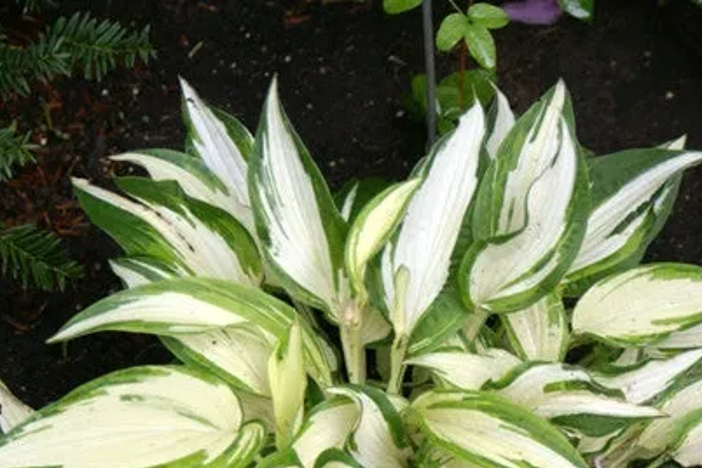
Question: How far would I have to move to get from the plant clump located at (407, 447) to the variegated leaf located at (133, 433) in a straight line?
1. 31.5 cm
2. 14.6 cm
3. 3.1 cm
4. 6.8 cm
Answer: 2. 14.6 cm

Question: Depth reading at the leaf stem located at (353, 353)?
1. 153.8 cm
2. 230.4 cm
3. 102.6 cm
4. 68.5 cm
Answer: 3. 102.6 cm

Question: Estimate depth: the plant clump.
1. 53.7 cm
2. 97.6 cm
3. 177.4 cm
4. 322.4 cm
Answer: 2. 97.6 cm

